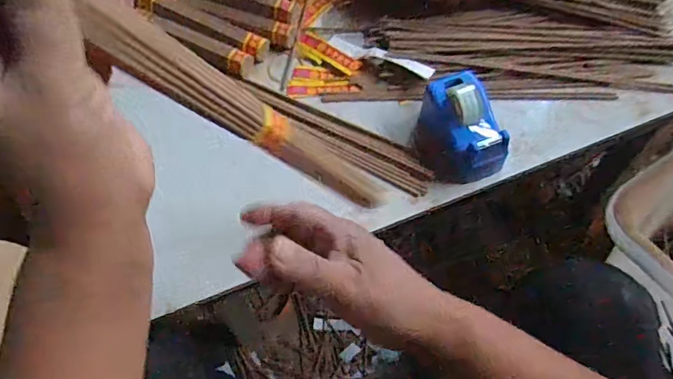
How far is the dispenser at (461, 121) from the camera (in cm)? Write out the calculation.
Edge pixels: (461, 71), (461, 185)
True size ≈ 11.4 cm
Apparent size = 185 - 71 = 114 px
Focal length ≈ 490 px
Distance from the camera = focal length · true size / apparent size = 490 · 11.4 / 114 = 49.0 cm
